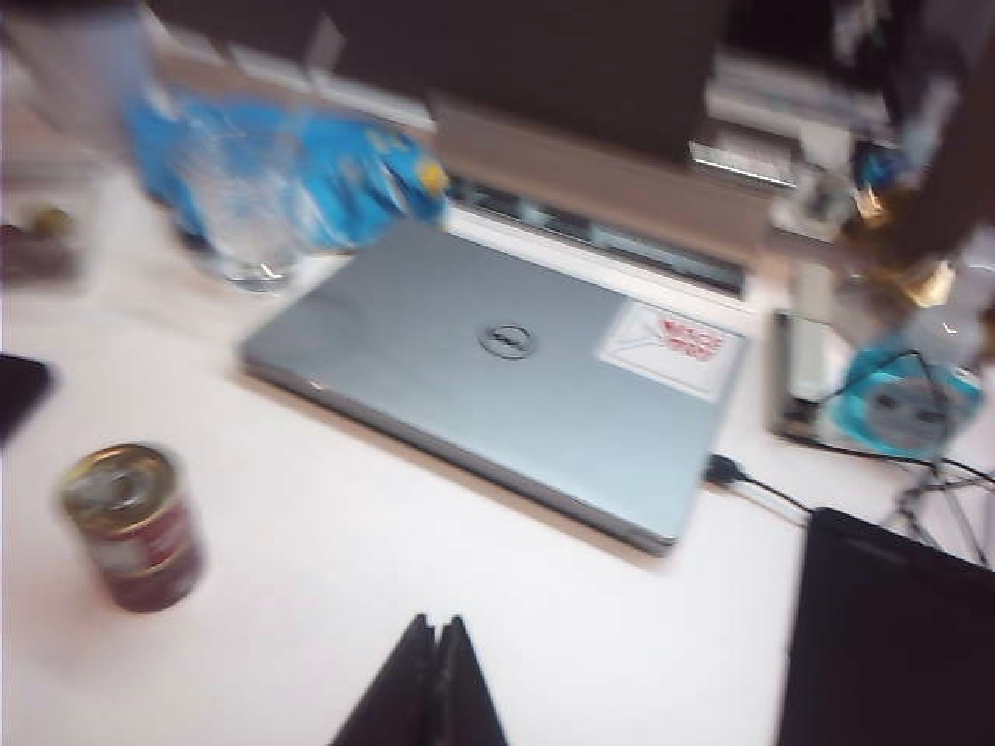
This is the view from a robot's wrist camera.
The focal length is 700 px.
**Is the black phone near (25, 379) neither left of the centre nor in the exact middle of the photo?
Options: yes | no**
no

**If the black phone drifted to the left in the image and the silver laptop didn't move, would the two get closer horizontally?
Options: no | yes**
no

